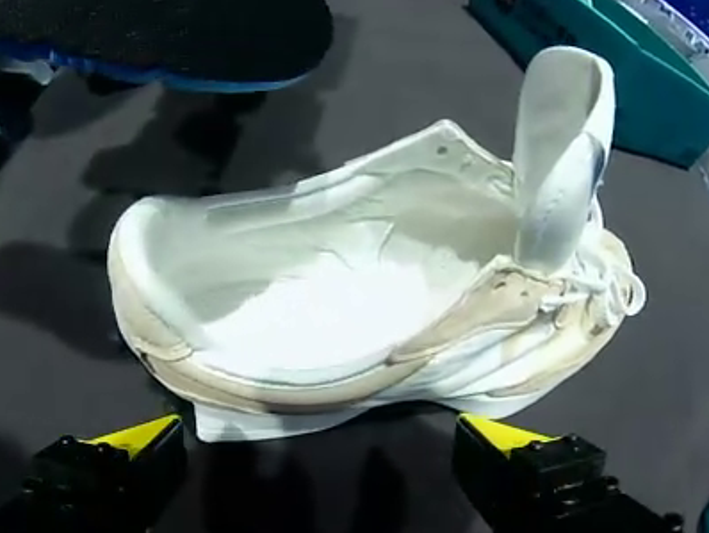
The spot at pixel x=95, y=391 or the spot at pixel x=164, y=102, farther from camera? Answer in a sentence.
Measured from the camera, the farther of the spot at pixel x=95, y=391 and the spot at pixel x=164, y=102 is the spot at pixel x=164, y=102.
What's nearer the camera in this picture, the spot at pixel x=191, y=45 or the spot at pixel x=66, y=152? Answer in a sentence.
The nearer to the camera, of the spot at pixel x=191, y=45 and the spot at pixel x=66, y=152, is the spot at pixel x=191, y=45.
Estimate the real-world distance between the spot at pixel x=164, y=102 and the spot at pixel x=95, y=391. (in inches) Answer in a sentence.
The 3D distance between the spot at pixel x=164, y=102 and the spot at pixel x=95, y=391 comes to 10.2 inches.
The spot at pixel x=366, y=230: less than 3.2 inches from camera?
No
